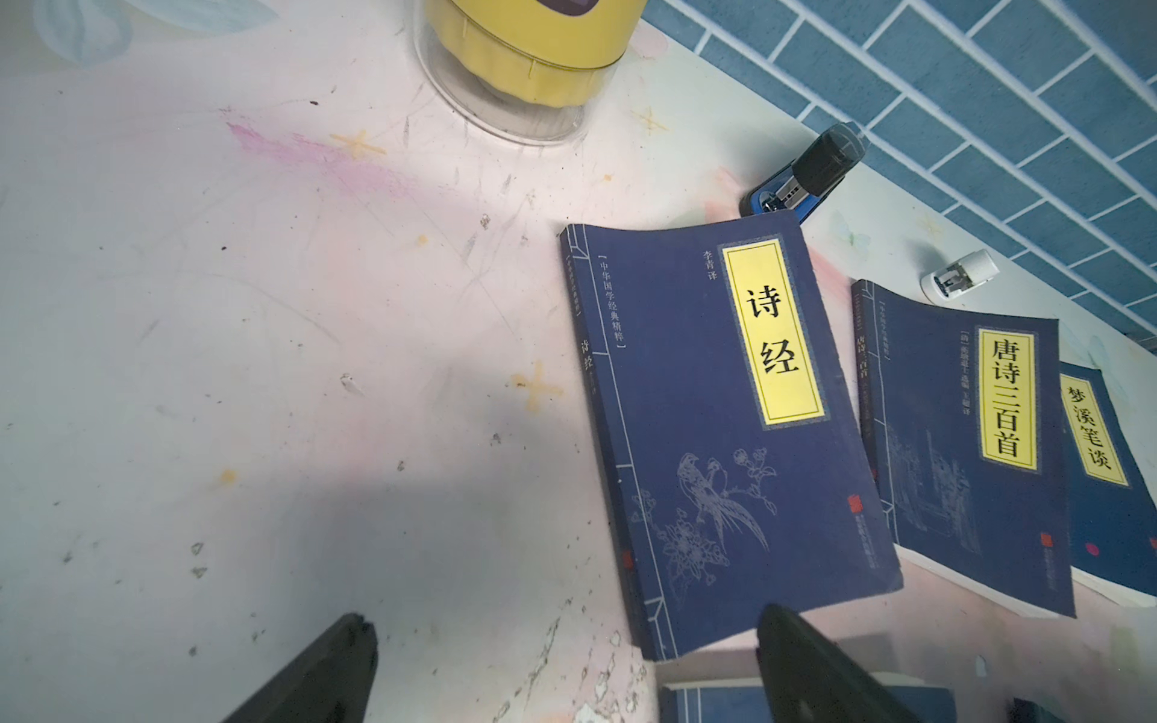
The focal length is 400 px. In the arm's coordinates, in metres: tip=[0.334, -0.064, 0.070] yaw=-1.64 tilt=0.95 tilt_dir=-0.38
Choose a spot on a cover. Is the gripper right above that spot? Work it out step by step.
Cover: pixel (741, 493)
Going straight down, the gripper lands at: (501, 603)
Offset right in the image ≈ 0.105 m
Offset up in the image ≈ 0.039 m
Image right, in the arm's axes = (cos(yaw), sin(yaw)) = (cos(-1.64), sin(-1.64)) = (-0.069, -0.998)
Image up, in the arm's axes = (-sin(yaw), cos(yaw)) = (0.998, -0.069)
Move = offset right × image right + offset up × image up = 0.105 × (-0.069, -0.998) + 0.039 × (0.998, -0.069) = (0.032, -0.107) m
Goal = tip + move = (0.334, -0.064) + (0.032, -0.107) = (0.366, -0.171) m
Length of the move = √(0.032² + (-0.107)²) = 0.112 m
Lined up (within 0.02 m)? 0.112 ≥ 0.02, so no
